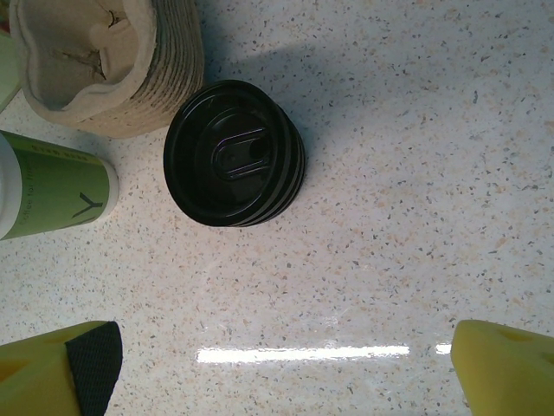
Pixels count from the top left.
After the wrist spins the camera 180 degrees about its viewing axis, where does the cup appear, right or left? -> right
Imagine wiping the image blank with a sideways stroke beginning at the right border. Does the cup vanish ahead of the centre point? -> no
